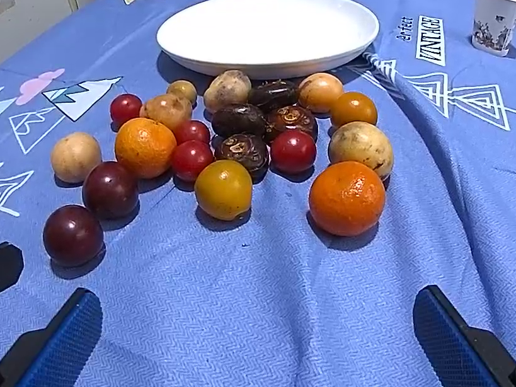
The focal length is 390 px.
### If the tangerine seen at (349, 193) were pushed directly away from the paper cup, would it move to the left or right in the image?
left

### Seen from in front of a backlit sign showing this photo, does the paper cup appear to the left or right of the tangerine seen at (349, 193)?
right

### With y pointing up, when moving the mouse from the paper cup to the tangerine seen at (349, 193), is the vertical offset positive or negative?
negative

### Which statement about distance from the camera is false: the tangerine seen at (349, 193) is nearer or the paper cup is nearer?
the paper cup is nearer

### If the tangerine seen at (349, 193) were put where the paper cup is and the paper cup where the tangerine seen at (349, 193) is, would the paper cup be moving away from the camera?
no

### If you cropped rows off the bottom of the photo one at a time, which of the paper cup or the tangerine seen at (349, 193) would disappear first?
the tangerine

